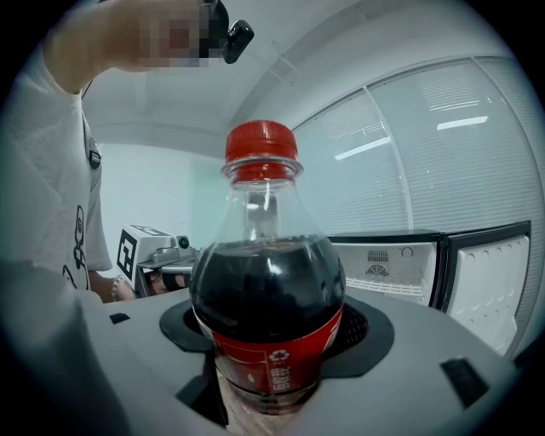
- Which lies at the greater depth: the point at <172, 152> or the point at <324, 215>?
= point at <172, 152>
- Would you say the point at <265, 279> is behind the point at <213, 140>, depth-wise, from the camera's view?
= nope
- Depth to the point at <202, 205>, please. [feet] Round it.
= 6
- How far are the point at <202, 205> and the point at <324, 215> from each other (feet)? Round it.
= 5
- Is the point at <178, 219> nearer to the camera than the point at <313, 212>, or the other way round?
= point at <313, 212>
